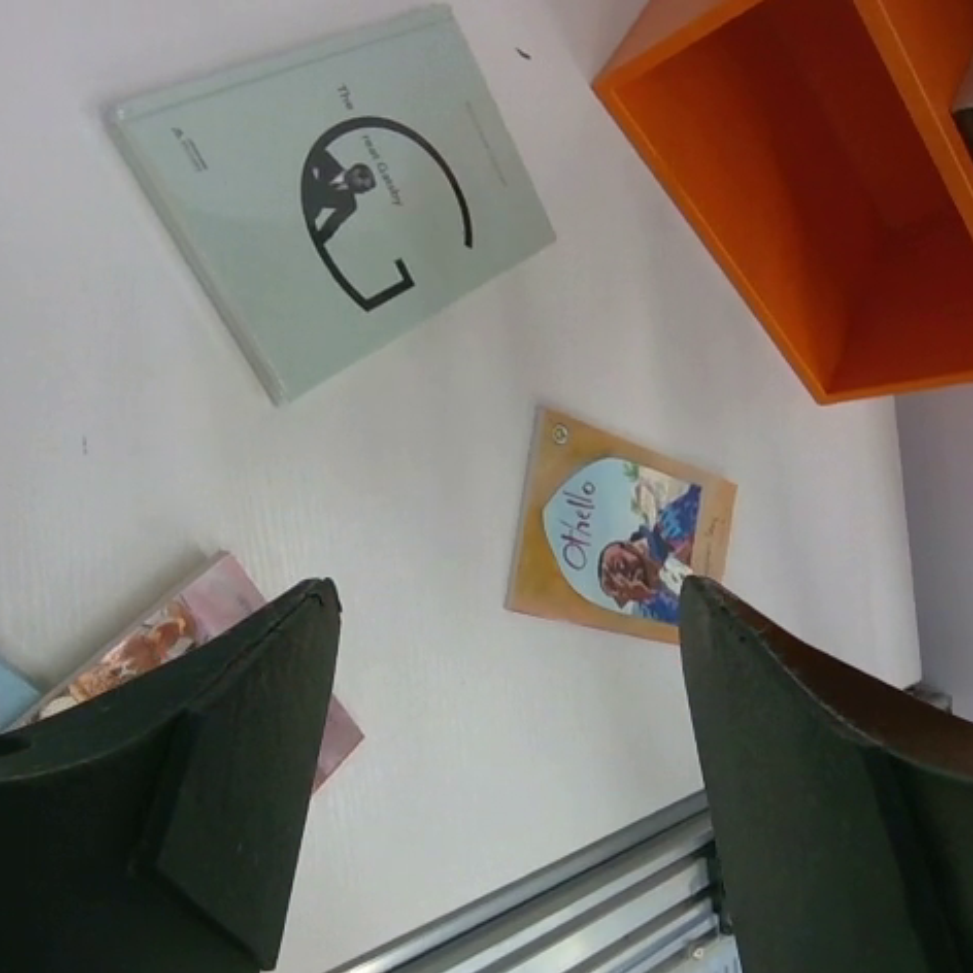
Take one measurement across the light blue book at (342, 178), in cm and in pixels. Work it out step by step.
Physical size ≈ 14.8 cm
Edges: (272, 57), (424, 317)
Size in the image = √((424 − 272)² + (317 − 57)²) = 301 px
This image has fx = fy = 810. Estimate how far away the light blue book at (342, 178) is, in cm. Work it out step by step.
Depth = focal length × physical size ÷ size in the image = 810 × 14.8 ÷ 301 = 39.8 cm
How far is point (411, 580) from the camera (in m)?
0.450
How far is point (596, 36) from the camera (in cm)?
57.0
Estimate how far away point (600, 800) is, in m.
0.531
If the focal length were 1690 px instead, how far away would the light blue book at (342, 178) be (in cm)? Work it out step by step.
Depth = focal length × physical size ÷ size in the image = 1690 × 14.8 ÷ 301 = 83.1 cm
